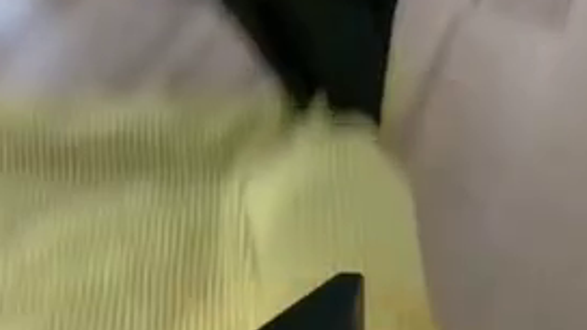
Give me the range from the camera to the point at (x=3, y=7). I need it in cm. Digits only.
28.2
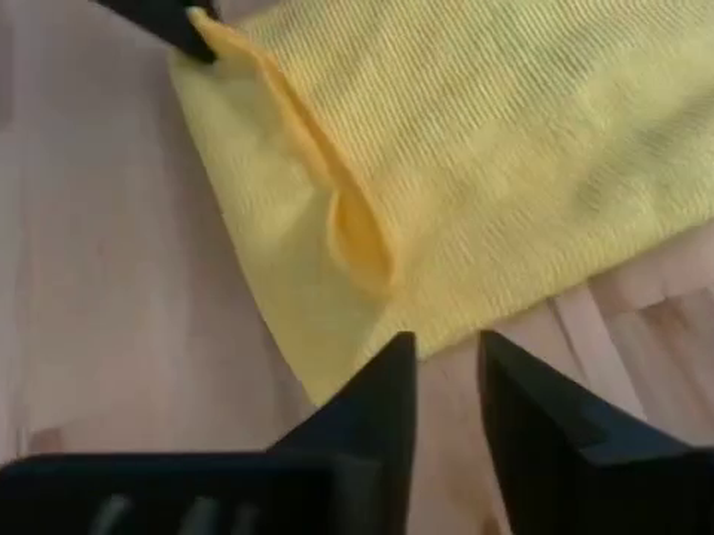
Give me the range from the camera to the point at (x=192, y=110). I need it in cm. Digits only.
17.0
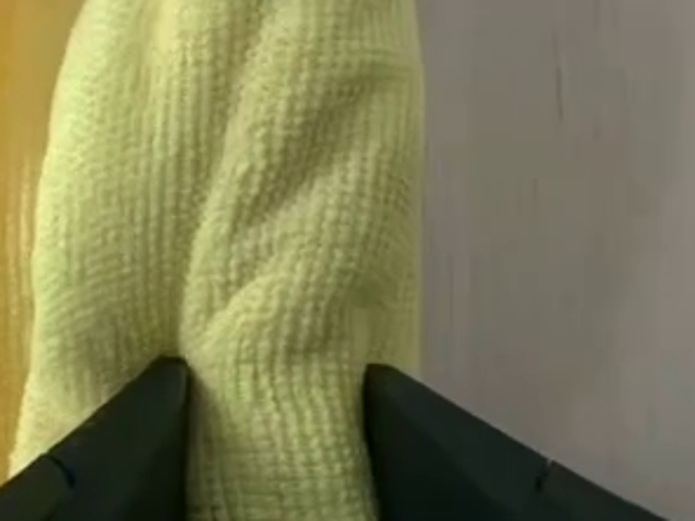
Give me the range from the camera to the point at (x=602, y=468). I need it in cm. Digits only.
11.7
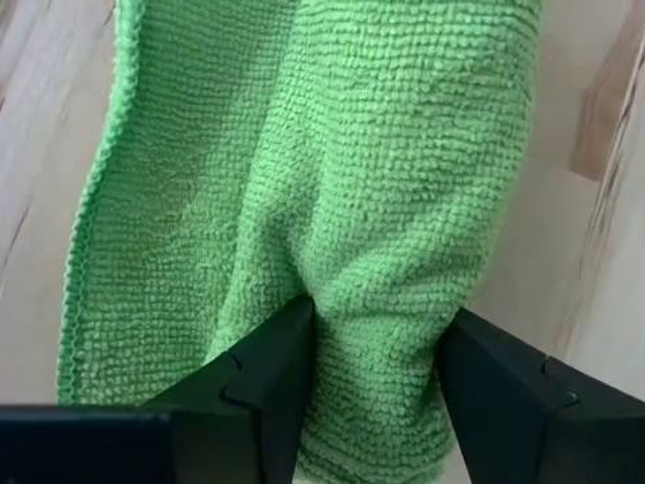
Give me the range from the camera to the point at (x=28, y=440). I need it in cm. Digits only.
3.5
